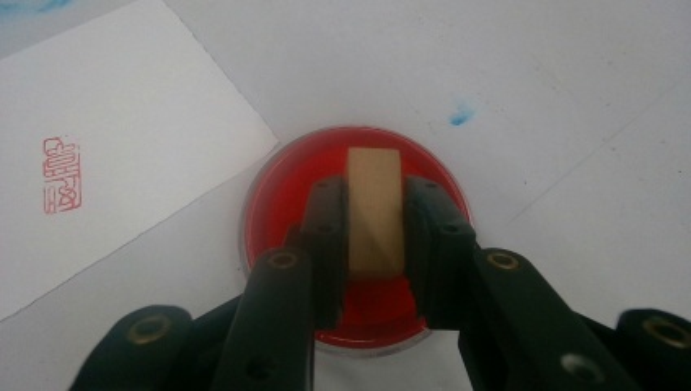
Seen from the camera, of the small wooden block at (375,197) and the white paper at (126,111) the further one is the white paper.
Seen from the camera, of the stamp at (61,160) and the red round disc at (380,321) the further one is the stamp.
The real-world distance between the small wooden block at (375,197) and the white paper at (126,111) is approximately 0.11 metres.
